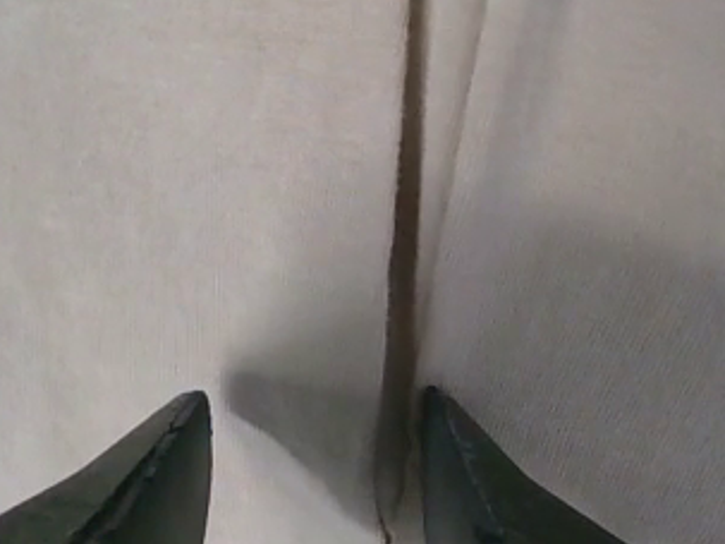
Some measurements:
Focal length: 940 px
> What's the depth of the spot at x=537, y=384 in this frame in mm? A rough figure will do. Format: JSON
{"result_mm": 136}
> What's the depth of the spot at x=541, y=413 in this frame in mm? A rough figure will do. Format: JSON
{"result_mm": 138}
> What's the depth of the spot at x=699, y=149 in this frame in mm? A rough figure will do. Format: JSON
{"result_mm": 115}
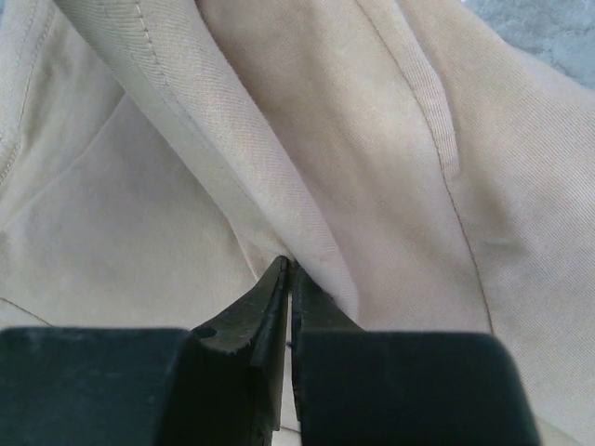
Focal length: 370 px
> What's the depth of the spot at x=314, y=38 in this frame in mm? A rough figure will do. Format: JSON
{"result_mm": 138}
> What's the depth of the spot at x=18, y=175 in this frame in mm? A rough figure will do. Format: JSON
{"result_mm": 175}
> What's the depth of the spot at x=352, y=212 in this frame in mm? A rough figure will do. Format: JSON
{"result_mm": 146}
